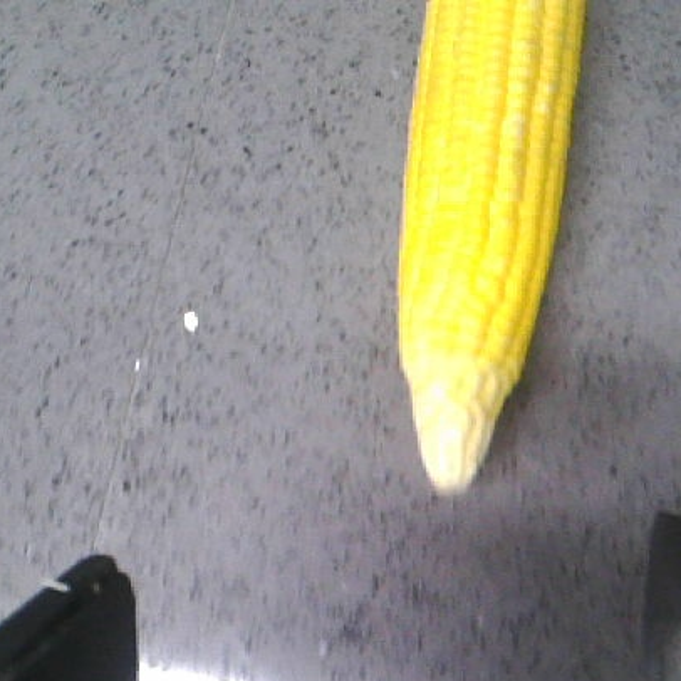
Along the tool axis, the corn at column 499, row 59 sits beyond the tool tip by 15.9 centimeters.
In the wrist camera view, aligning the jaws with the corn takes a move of 3.0 centimeters to the right and 7.4 centimeters up.
